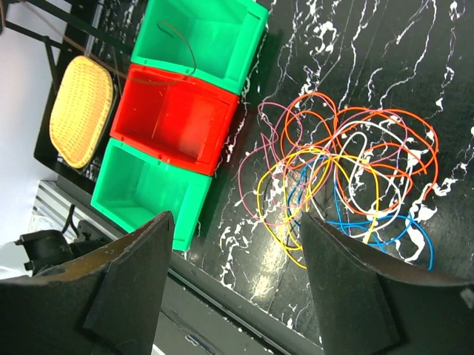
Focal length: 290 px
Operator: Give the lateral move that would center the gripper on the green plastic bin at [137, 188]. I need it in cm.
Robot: Maybe 19 centimetres to the left.
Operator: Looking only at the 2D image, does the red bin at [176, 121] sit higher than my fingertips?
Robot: Yes.
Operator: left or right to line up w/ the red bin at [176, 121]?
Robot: Should be left.
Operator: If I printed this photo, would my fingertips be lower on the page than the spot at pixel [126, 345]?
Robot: No.
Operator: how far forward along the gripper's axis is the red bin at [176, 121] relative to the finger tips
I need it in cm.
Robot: That'd be 32 centimetres.
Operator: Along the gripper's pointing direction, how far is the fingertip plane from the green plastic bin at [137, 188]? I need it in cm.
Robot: It's 25 centimetres.
